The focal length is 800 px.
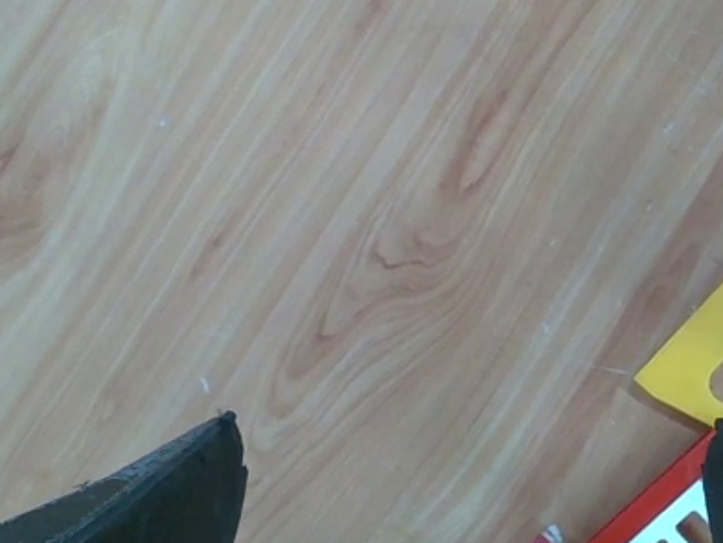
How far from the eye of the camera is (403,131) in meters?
0.351

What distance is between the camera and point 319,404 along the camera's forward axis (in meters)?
0.337

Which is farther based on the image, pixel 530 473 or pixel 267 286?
pixel 267 286

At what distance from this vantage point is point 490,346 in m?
0.317

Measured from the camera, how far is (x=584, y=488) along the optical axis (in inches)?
11.47

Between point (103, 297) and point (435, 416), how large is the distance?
0.547ft

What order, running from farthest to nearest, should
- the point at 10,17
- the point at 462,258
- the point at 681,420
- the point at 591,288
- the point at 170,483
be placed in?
the point at 10,17 → the point at 462,258 → the point at 591,288 → the point at 681,420 → the point at 170,483

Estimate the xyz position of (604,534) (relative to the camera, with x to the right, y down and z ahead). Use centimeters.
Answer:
(8.2, 9.0, 25.6)

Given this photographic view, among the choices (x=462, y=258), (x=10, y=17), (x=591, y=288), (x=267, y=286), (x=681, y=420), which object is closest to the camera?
(x=681, y=420)

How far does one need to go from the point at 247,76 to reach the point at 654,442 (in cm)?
24.3

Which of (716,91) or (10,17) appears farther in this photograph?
(10,17)

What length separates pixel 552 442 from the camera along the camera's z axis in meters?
0.300

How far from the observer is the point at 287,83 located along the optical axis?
37.6 centimetres

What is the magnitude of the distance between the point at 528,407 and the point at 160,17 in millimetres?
257

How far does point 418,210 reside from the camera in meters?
0.340

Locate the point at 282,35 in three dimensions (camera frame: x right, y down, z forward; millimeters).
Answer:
(-34, -107, 383)

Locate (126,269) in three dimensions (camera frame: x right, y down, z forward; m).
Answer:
(-0.105, 0.000, 0.384)

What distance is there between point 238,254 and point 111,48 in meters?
0.128

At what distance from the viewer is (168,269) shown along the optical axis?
0.376 m

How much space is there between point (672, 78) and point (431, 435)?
0.175m

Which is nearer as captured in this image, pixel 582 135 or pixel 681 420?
pixel 681 420

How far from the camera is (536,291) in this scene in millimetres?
315

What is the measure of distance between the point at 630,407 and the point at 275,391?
14.9cm
